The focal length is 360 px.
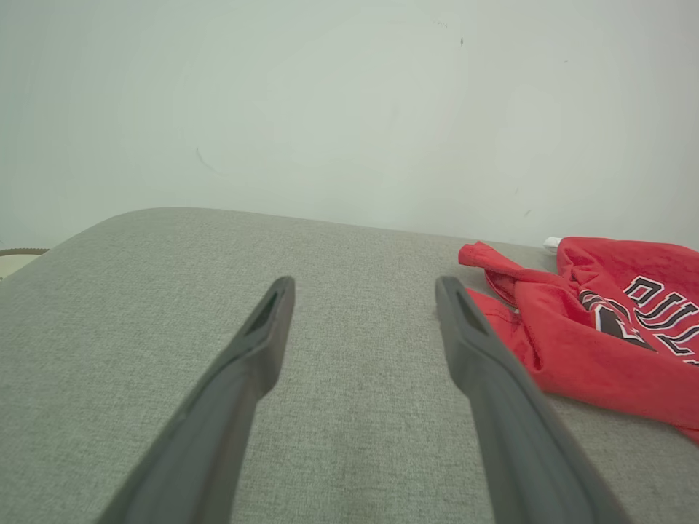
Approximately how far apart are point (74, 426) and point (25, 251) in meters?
0.66

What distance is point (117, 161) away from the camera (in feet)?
1.88

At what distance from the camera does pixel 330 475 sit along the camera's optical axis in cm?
17.5

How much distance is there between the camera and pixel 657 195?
561 mm

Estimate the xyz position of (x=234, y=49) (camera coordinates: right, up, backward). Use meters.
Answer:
(-0.164, 0.303, -0.495)

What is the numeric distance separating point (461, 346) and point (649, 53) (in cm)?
64.8

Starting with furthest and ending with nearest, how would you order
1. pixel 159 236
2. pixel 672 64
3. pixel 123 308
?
pixel 672 64, pixel 159 236, pixel 123 308

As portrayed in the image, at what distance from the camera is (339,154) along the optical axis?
21.77 inches

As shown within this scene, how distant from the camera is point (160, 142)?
55.7cm

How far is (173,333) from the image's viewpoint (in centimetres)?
24.2

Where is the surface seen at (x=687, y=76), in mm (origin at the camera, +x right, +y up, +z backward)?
(501, 274, -480)

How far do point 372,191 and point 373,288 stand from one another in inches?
12.16

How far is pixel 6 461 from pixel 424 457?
0.20 m

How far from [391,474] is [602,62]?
1.979ft

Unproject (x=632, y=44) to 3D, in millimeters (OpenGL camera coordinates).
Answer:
(402, 310, -467)

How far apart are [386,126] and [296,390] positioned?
0.44m

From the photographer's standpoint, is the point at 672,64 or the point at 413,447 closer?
the point at 413,447

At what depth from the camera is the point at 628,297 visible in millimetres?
299

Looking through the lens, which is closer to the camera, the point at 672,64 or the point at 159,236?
the point at 159,236

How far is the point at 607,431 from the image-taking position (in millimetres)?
204

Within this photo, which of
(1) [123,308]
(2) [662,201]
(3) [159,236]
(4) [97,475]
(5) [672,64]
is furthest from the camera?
(2) [662,201]

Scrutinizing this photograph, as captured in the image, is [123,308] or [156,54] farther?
[156,54]

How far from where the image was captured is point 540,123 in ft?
1.71
